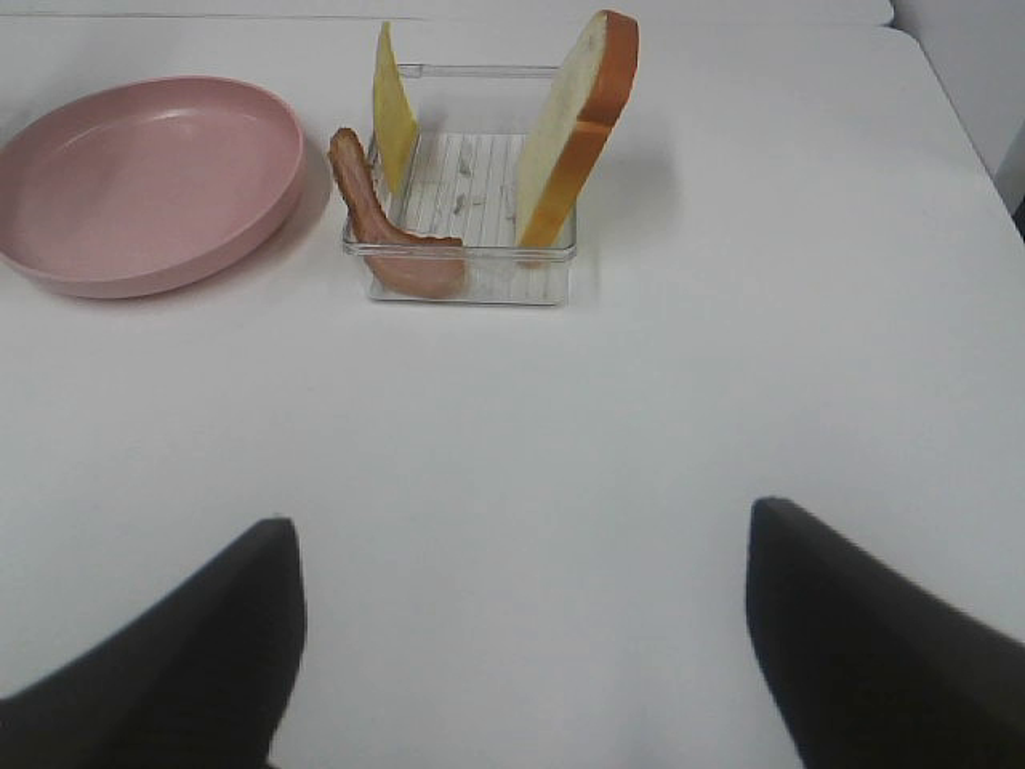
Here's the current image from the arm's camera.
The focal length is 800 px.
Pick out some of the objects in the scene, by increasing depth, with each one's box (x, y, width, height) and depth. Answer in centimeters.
- bread slice: [517, 10, 122, 237], 41.3 cm
- brown sausage: [328, 128, 138, 172], 46.6 cm
- yellow cheese slice: [373, 21, 45, 173], 53.7 cm
- pink plate: [0, 77, 304, 221], 54.4 cm

